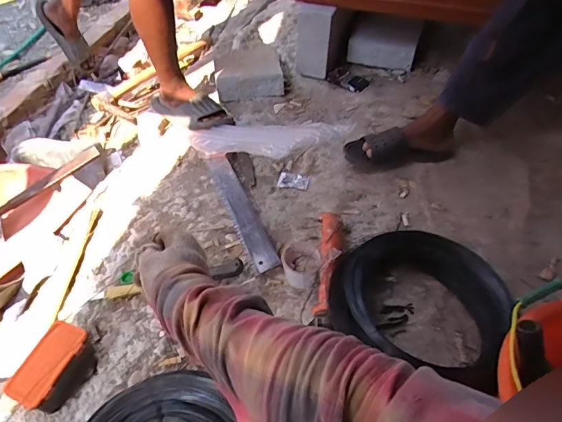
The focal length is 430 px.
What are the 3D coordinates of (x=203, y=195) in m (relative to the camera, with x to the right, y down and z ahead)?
(-0.184, -0.037, 0.997)

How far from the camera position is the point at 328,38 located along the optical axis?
44.82 inches

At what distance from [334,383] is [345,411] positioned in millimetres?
19

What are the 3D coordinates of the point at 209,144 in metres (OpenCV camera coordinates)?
(-0.169, -0.156, 0.998)

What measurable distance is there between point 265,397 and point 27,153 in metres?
1.15

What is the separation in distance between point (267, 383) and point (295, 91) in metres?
1.02

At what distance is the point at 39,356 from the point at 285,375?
56.7cm

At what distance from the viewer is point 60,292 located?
34.33 inches

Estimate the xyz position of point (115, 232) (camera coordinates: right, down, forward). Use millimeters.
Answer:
(-375, 48, 943)

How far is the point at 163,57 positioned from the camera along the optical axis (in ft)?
3.34

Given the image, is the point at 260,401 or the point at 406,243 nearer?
the point at 260,401

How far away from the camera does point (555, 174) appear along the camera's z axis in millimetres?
970

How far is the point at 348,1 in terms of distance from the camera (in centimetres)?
111.5

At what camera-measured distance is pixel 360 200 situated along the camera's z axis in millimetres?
971

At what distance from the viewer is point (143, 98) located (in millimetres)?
1472

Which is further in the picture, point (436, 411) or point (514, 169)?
point (514, 169)

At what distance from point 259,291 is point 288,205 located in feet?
0.76

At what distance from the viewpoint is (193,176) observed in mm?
1040

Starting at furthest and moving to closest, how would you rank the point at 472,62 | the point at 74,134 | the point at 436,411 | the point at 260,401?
the point at 74,134 → the point at 472,62 → the point at 260,401 → the point at 436,411

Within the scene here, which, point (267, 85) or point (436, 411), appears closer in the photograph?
point (436, 411)

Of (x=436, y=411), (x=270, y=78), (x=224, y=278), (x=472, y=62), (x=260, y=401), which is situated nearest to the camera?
(x=436, y=411)

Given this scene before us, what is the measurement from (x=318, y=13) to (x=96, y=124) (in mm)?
790

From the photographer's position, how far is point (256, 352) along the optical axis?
350 mm
